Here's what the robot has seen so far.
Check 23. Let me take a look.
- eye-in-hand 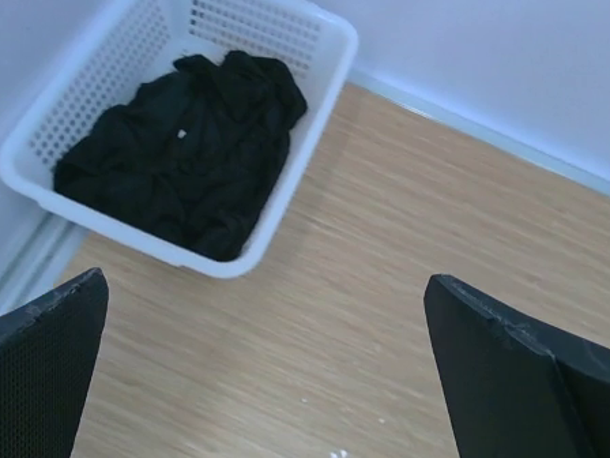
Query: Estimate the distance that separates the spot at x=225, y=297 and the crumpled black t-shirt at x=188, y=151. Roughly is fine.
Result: 17 centimetres
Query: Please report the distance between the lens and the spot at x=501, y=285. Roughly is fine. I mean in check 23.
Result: 63 centimetres
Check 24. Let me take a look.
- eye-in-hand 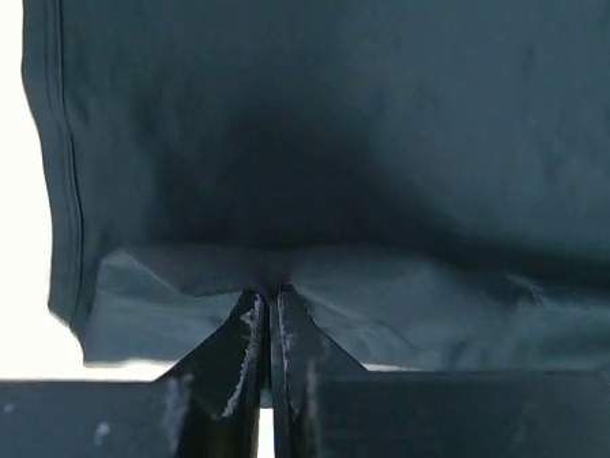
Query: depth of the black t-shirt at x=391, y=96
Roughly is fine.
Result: 22 centimetres
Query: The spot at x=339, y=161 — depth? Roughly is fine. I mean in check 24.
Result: 23 centimetres
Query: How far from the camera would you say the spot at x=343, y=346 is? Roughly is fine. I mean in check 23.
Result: 57 centimetres
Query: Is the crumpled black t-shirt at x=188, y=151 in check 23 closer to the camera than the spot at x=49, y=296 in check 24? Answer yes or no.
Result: No
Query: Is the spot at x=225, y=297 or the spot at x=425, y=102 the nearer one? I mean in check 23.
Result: The spot at x=225, y=297
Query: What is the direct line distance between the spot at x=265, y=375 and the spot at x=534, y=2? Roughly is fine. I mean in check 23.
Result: 47 centimetres
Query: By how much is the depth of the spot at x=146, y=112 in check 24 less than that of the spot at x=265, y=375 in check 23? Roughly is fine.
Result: 32 centimetres
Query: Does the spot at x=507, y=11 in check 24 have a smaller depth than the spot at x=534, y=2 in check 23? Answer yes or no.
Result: Yes
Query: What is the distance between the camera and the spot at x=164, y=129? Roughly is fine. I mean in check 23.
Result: 60 centimetres
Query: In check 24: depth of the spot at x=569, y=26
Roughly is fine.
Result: 20 centimetres
